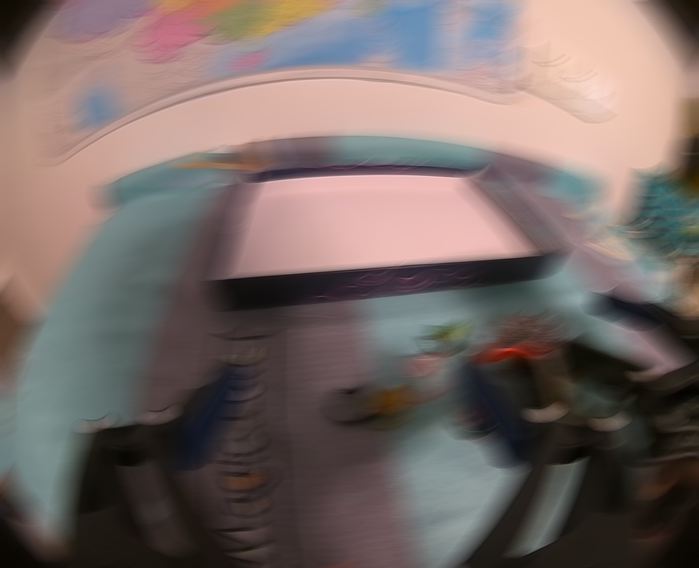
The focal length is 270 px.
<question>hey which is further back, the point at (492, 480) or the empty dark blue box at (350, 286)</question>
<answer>empty dark blue box at (350, 286)</answer>
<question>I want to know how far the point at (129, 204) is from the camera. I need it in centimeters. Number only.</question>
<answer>33.3</answer>
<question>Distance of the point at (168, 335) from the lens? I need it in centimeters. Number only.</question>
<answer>16.7</answer>
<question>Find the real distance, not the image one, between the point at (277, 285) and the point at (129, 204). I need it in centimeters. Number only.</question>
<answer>39.7</answer>
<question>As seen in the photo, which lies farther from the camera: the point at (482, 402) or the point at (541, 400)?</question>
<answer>point at (541, 400)</answer>
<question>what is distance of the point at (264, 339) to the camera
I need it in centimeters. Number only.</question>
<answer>17.2</answer>
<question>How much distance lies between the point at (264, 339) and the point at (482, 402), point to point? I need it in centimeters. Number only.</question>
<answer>13.8</answer>
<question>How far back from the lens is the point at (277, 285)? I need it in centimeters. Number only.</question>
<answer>17.6</answer>
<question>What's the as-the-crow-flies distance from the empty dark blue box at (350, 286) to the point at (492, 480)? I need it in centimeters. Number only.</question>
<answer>15.7</answer>
